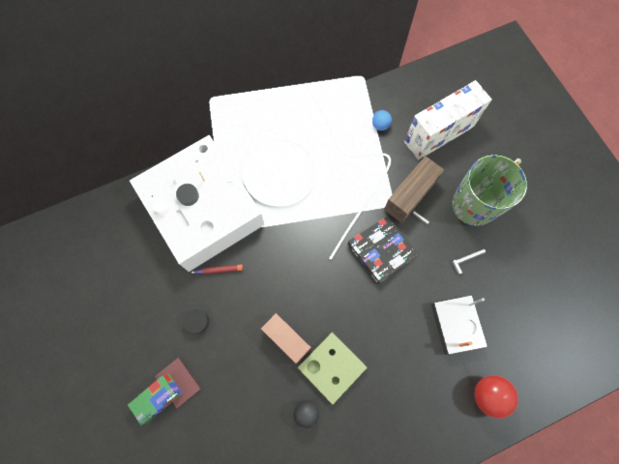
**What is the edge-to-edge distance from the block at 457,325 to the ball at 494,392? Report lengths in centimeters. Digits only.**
5

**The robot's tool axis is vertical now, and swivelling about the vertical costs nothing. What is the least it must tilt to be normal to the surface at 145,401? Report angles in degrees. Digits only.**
8

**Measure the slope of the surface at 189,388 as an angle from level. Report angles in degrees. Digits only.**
0

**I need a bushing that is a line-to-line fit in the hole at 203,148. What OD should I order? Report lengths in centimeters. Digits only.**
2

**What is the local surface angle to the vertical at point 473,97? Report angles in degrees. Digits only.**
90

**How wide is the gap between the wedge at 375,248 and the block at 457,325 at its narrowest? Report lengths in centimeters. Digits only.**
9

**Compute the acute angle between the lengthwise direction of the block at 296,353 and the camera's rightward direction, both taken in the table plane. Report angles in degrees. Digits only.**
44

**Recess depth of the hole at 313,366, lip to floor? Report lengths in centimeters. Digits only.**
1

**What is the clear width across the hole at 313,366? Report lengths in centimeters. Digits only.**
2

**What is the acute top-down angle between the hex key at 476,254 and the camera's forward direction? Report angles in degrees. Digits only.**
68

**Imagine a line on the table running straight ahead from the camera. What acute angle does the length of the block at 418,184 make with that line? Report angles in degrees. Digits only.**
41

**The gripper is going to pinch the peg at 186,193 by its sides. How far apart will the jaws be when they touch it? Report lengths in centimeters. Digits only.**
4

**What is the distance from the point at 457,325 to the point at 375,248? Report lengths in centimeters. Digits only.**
20

